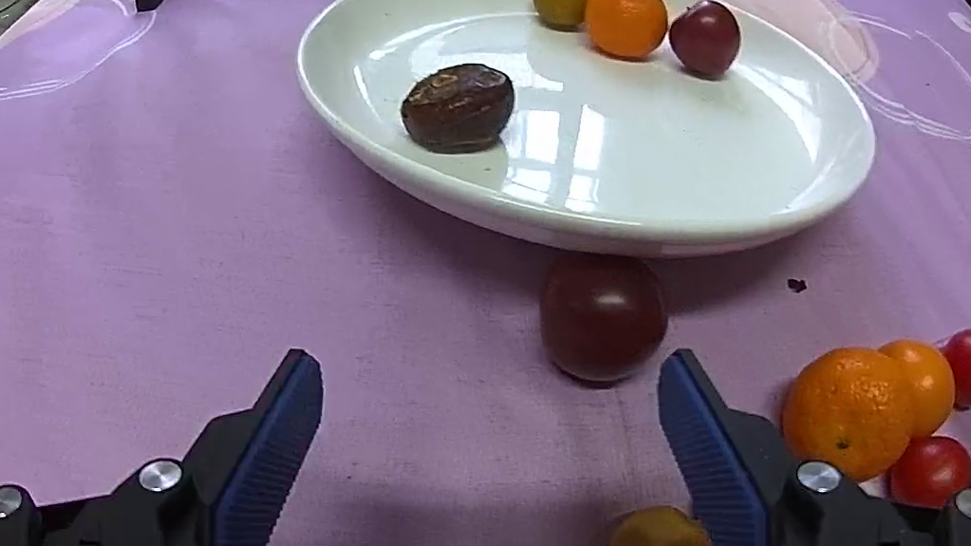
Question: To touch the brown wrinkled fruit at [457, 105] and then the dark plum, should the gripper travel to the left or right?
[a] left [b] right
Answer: b

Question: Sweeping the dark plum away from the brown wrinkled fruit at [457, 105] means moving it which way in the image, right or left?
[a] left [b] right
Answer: b

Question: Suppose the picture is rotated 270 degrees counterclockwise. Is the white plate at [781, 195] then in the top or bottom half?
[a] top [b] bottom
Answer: b

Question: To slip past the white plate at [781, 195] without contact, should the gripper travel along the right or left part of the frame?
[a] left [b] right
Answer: a

